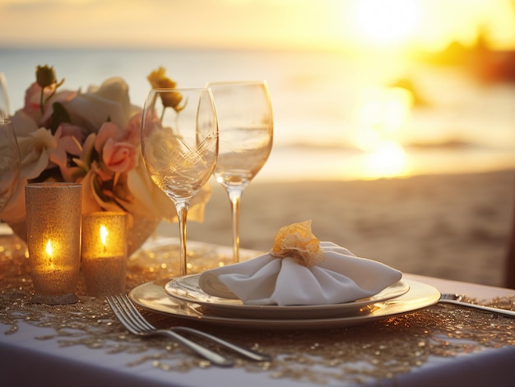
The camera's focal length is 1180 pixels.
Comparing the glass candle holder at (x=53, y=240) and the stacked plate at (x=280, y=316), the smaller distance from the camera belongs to the stacked plate.
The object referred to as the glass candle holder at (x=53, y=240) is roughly 0.14 m long.
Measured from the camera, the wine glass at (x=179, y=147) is 1.27 m away.
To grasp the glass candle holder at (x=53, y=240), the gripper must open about 0.06 m.
